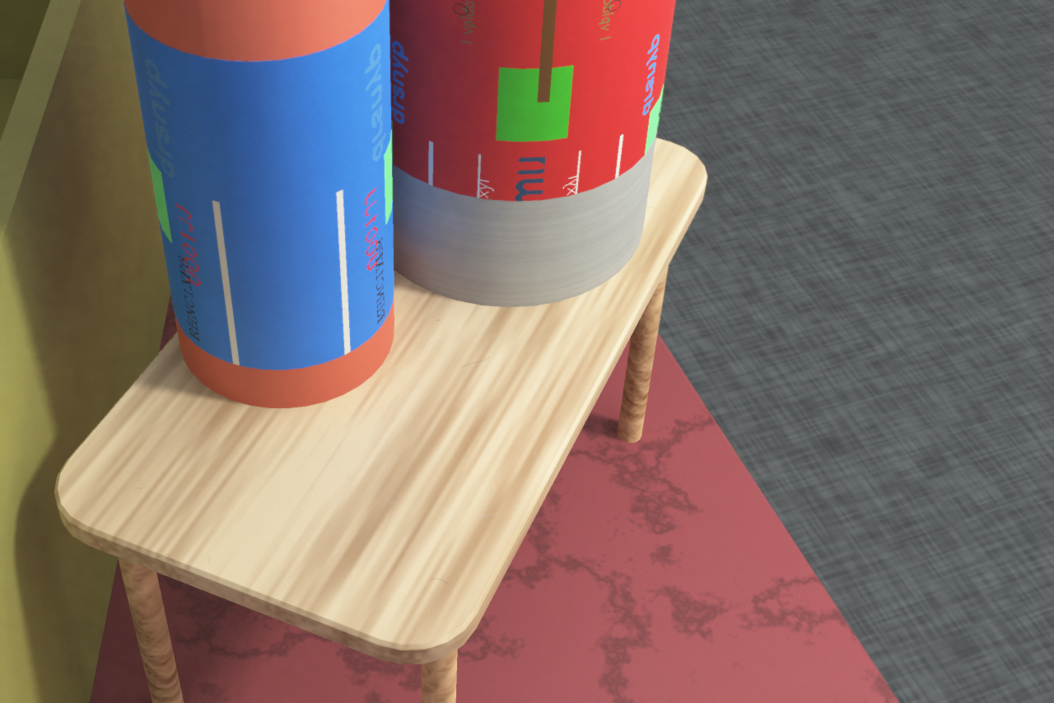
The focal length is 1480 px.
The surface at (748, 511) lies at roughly 54.1 centimeters from the camera.
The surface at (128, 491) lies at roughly 37.7 centimeters from the camera.
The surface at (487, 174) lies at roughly 39.9 centimeters from the camera.
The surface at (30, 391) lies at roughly 40.0 centimeters from the camera.
